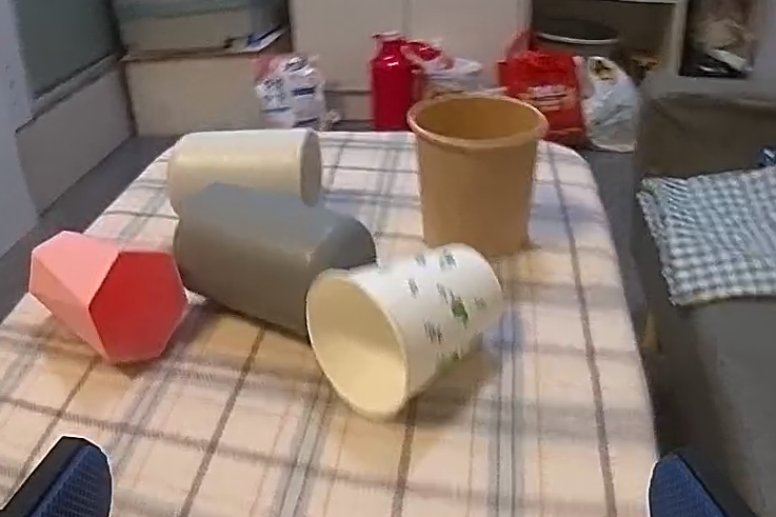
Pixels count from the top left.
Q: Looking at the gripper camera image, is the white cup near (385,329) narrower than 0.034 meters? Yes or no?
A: No.
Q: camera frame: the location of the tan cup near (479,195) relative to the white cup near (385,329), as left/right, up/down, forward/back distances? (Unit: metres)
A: right: 0.058, up: 0.071, forward: 0.104
